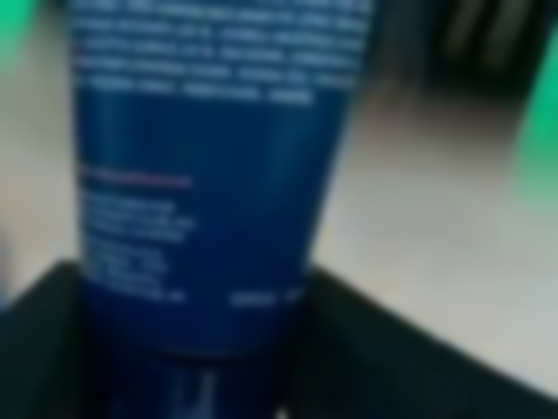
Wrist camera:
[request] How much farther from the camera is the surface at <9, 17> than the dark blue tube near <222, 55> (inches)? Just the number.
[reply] 3.2
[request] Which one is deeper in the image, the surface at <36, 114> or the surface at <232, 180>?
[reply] surface at <36, 114>
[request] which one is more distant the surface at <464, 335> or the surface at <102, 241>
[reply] surface at <464, 335>
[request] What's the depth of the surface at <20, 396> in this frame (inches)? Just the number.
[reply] 2.4
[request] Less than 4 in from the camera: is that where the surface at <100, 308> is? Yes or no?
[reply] Yes
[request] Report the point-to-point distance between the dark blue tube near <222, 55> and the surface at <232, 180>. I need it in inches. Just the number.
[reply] 0.5
